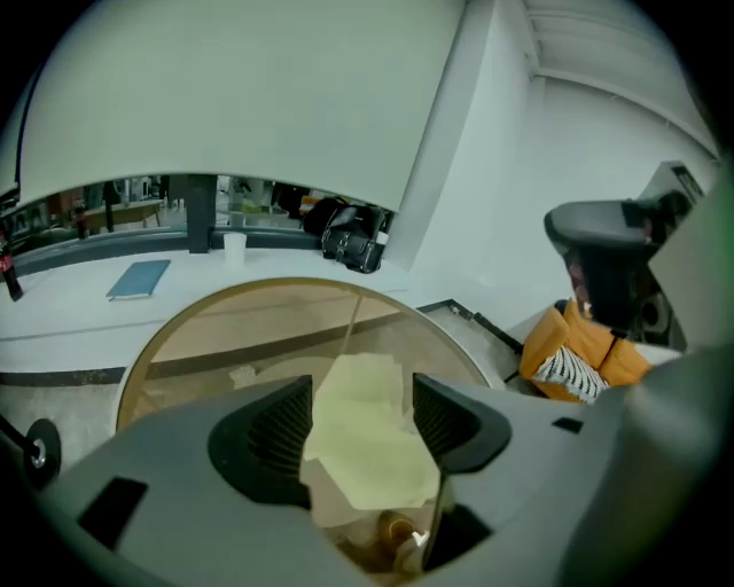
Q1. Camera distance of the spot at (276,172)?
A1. 19.0 inches.

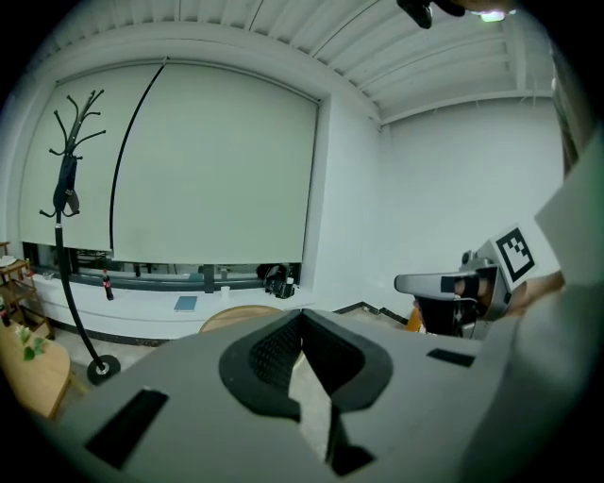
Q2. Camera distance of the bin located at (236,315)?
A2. 35.0 inches.

